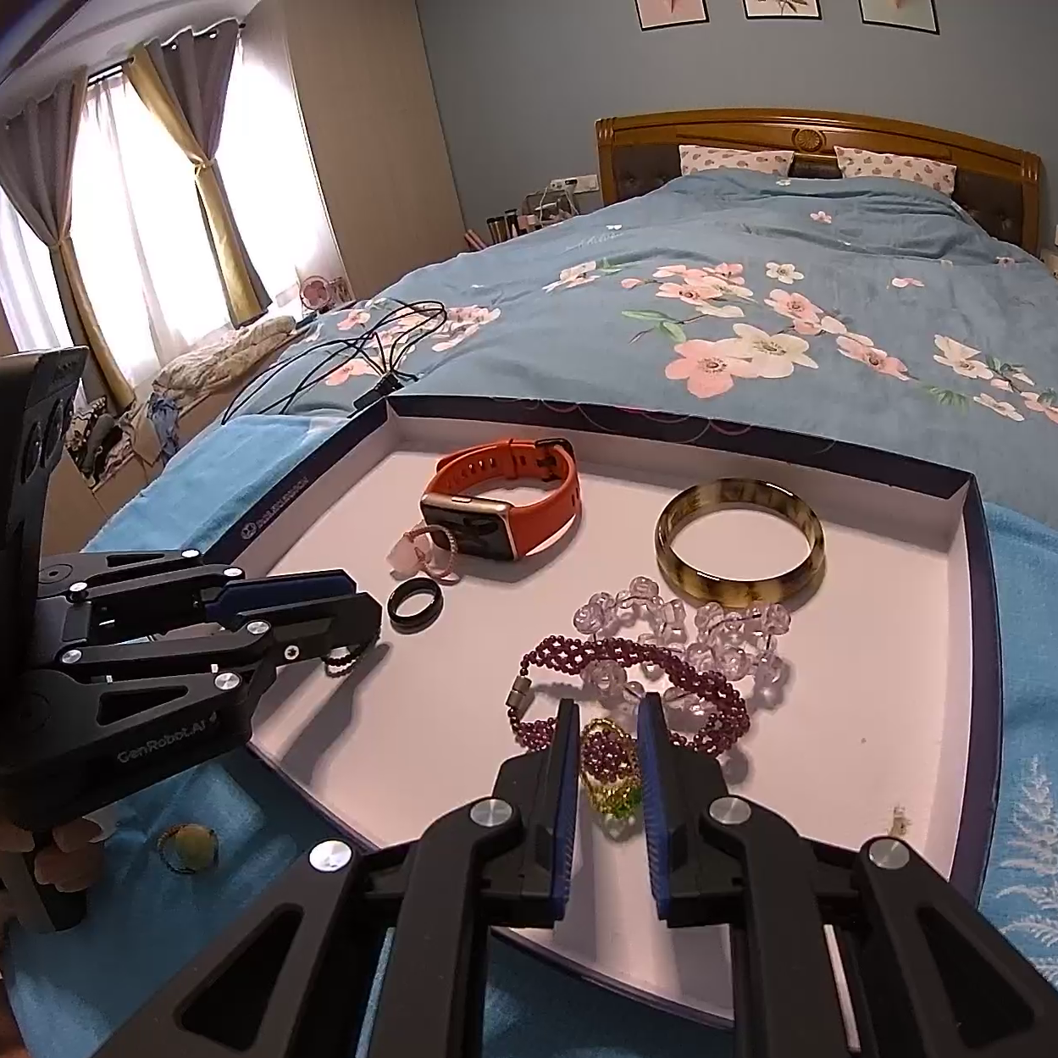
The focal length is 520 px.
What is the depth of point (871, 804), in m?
0.12
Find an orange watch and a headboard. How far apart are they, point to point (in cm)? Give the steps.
Orange watch: at (485, 525), depth ≈ 18.8 cm
Headboard: at (636, 151), depth ≈ 159.3 cm
Difference across the image ≈ 179.2 cm
Depth difference = 159.3 - 18.8 = 140.5 cm
Straight-line distance = sqrt(difference across the image^2 + depth difference^2) = sqrt(179.2^2 + 140.5^2) = 227.7 cm
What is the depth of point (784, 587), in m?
0.16
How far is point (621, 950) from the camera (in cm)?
10.3
